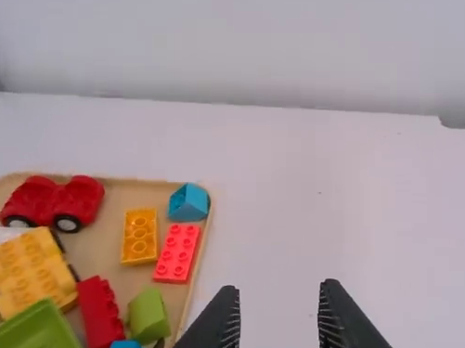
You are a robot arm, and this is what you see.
required lateral move for the small yellow plastic block near x=139, y=238: Left.
the blue block near x=189, y=201 forward separation from the fingertips along the approach axis: 25.7 cm.
the blue block near x=189, y=201 lateral displacement relative to the gripper: 9.4 cm left.
the small yellow plastic block near x=139, y=238 offset from the gripper tips along pointing direction: 21.7 cm.
